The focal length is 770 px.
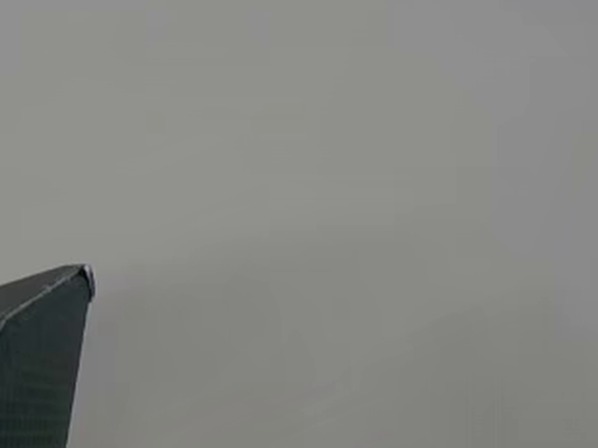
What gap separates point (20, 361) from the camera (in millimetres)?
73

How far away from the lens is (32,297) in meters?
0.078

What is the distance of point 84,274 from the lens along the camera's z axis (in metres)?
0.097

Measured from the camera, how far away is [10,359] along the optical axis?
0.071 metres

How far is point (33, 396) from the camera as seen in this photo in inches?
2.97
